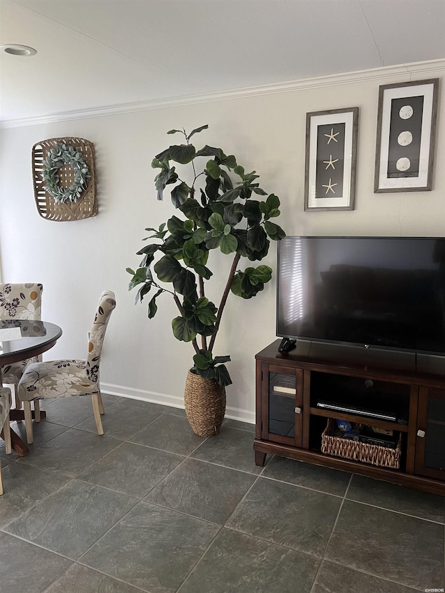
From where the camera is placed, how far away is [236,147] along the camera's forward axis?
125 inches

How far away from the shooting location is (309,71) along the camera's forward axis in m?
2.72

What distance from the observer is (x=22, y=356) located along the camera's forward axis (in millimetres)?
2605

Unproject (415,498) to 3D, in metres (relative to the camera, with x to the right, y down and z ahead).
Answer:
(1.05, 1.10, 2.46)

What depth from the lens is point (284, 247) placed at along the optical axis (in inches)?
111

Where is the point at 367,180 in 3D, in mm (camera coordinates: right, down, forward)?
(898, -720, 2799)

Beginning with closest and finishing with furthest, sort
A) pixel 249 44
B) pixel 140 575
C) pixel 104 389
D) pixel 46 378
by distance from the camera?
pixel 140 575, pixel 249 44, pixel 46 378, pixel 104 389

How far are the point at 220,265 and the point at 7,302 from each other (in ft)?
5.54

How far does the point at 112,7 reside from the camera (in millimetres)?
1926

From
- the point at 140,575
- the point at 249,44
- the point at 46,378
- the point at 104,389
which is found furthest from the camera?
the point at 104,389

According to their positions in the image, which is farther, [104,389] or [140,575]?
[104,389]

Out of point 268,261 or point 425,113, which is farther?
point 268,261

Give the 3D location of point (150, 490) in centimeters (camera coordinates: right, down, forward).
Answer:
(-41, 110, 255)

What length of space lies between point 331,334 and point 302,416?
1.71 feet

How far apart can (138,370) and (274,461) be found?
1.50 meters

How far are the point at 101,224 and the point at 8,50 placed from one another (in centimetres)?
156

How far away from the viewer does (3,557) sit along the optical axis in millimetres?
2055

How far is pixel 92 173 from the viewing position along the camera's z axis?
371 centimetres

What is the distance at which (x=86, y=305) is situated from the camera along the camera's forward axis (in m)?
4.02

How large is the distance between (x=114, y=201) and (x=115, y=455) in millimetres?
1976

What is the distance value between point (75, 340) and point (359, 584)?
3.08 m

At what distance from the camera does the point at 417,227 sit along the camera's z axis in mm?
2711
